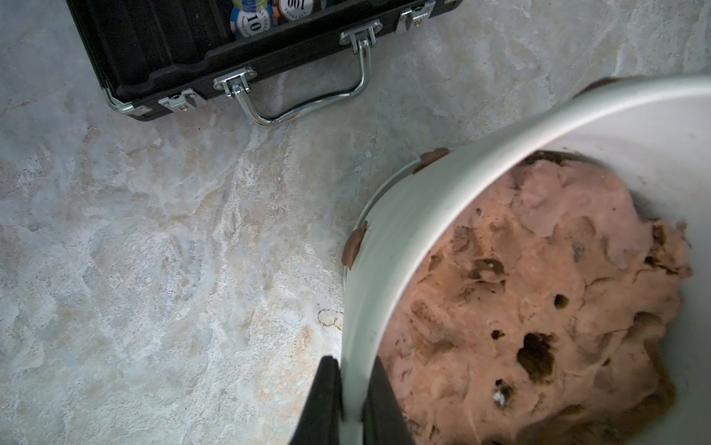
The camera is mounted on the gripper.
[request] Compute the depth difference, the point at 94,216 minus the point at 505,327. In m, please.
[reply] 0.118
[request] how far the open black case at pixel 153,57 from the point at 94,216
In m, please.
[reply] 0.146
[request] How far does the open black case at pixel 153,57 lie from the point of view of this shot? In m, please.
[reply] 0.203
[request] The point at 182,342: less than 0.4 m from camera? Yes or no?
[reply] Yes
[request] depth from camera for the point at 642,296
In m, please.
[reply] 0.112
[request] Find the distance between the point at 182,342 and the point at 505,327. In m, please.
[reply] 0.281
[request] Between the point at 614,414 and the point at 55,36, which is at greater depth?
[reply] point at 55,36
